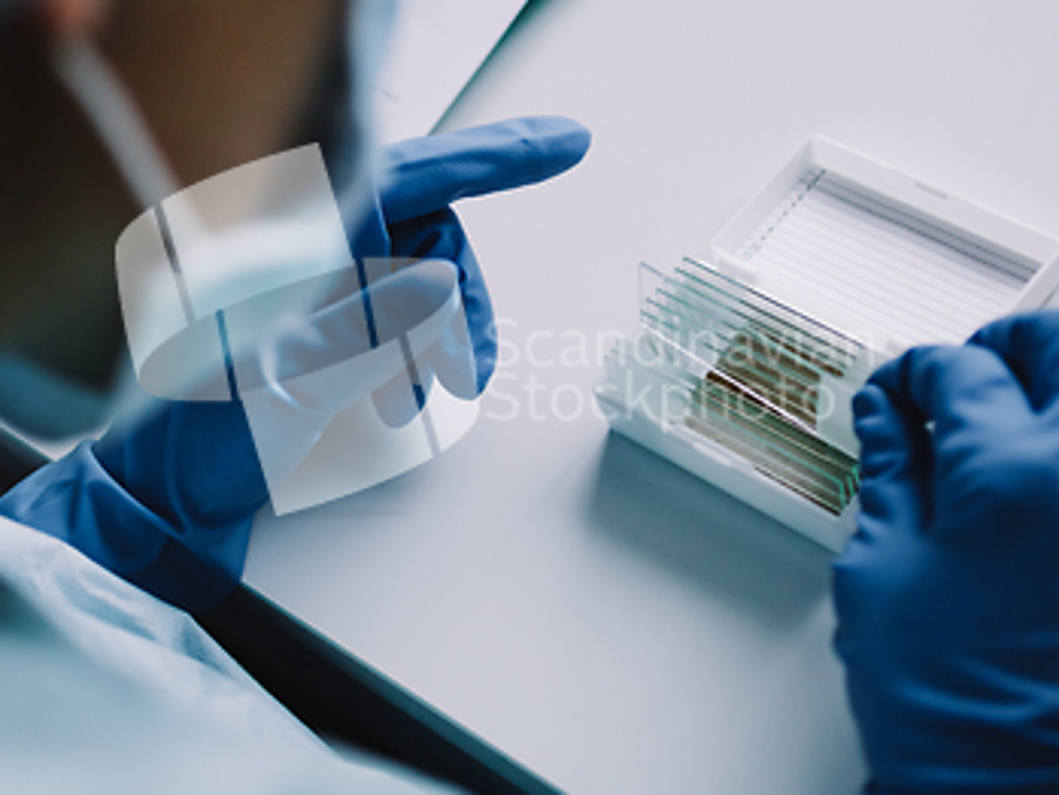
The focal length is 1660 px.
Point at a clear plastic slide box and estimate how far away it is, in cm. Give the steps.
Pixel: (811, 326)
Endpoints: (647, 447), (981, 210)
Size in pixels = √((981 − 647)² + (447 − 210)²) = 410 px
Physical size ≈ 11.7 cm
Distance = focal length × physical size / size in pixels = 1660 × 11.7 / 410 = 47.4 cm
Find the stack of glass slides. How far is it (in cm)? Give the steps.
Pixel: (754, 377)
Endpoints: (644, 268), (857, 487)
Size in pixels = √((857 − 644)² + (487 − 268)²) = 305 px
Physical size ≈ 8.5 cm
Distance = focal length × physical size / size in pixels = 1660 × 8.5 / 305 = 46.3 cm
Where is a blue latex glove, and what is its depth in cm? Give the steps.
Pixel: (207, 447)
Endpoints: (98, 562), (578, 125)
Size in pixels = √((578 − 98)² + (562 − 125)²) = 649 px
Physical size ≈ 19.1 cm
Distance = focal length × physical size / size in pixels = 1660 × 19.1 / 649 = 48.9 cm
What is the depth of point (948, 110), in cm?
54.4
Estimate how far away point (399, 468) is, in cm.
48.8
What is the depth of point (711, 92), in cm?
56.0
